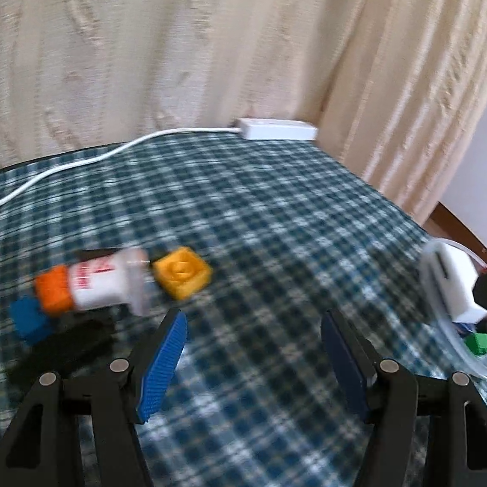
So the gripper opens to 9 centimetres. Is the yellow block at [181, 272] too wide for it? no
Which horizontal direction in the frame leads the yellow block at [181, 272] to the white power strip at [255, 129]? right
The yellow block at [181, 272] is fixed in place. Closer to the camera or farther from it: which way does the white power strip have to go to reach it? closer
